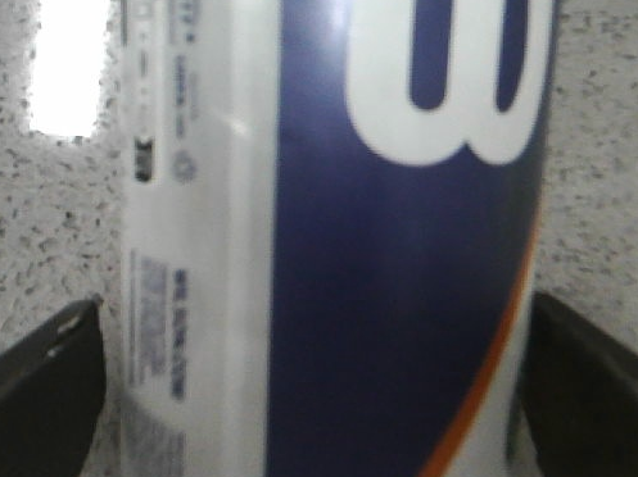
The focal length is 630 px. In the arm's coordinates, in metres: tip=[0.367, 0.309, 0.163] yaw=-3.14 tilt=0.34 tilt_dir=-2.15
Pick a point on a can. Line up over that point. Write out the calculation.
Can: at (336, 40)
Where the gripper would land: (327, 345)
Gap right in the picture ≈ -0.006 m
Gap up in the picture ≈ 0.051 m
Picture right, in the arm's axes = (cos(yaw), sin(yaw)) = (cos(-3.14), sin(-3.14)) = (-1.000, -0.002)
Picture up, in the arm's axes = (-sin(yaw), cos(yaw)) = (0.002, -1.000)
Move = gap right × picture right + gap up × picture up = -0.006 × (-1.000, -0.002) + 0.051 × (0.002, -1.000) = (0.006, -0.051) m
New position = tip + move = (0.367, 0.309) + (0.006, -0.051) = (0.373, 0.258) m
Distance to move = √(0.006² + (-0.051)²) = 0.051 m
Lined up already (within 0.02 m)? 0.051 ≥ 0.02, so no
